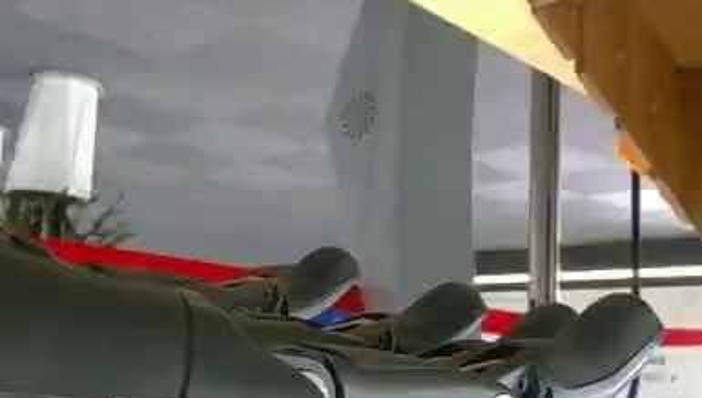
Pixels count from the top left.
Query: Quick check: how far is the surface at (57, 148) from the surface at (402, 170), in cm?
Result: 183.5 cm
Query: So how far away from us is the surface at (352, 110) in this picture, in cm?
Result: 138.7 cm
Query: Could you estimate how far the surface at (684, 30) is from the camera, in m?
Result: 0.246 m
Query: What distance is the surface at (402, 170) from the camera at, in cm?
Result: 129.8 cm
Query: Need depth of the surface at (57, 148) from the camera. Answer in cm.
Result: 277.8 cm
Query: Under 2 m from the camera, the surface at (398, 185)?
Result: Yes
